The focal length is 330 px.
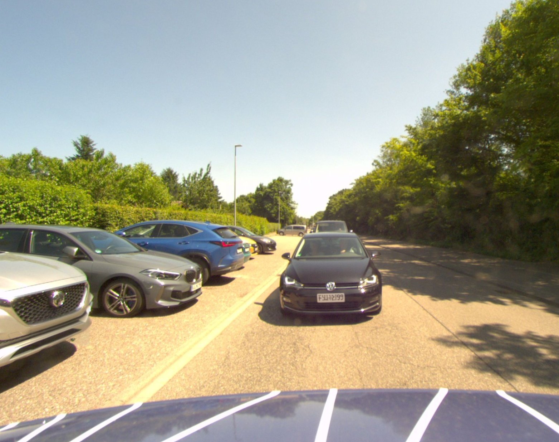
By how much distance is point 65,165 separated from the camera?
1682 centimetres

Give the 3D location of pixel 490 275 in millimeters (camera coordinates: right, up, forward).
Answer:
(7708, -1970, 10655)

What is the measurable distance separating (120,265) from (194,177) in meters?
25.5

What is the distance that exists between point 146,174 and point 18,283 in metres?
15.8

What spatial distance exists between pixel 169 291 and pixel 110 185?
1238 cm

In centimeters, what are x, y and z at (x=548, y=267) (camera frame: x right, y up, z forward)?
(1119, -193, 1173)

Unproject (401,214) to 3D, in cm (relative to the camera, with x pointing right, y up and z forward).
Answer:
(1465, 80, 3658)

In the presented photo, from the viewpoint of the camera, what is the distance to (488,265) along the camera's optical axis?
13.2 meters

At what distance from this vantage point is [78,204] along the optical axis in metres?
12.2

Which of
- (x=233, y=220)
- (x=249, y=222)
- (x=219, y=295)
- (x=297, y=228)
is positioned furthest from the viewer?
(x=297, y=228)

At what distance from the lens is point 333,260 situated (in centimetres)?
719

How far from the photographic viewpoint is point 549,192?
1217 centimetres

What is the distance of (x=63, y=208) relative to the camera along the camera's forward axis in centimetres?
1160

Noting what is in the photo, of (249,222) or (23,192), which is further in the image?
(249,222)

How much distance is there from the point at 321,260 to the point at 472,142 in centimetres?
1503

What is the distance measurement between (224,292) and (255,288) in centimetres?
89

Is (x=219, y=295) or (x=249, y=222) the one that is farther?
(x=249, y=222)

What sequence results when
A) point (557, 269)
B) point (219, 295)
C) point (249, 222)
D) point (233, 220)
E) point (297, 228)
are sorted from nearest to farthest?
point (219, 295) → point (557, 269) → point (233, 220) → point (249, 222) → point (297, 228)

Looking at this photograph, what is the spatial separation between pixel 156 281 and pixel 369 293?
3.53 metres

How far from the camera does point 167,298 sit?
18.9ft

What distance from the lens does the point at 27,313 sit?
135 inches

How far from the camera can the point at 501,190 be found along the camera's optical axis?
63.3 feet

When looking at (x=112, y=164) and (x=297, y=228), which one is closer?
(x=112, y=164)
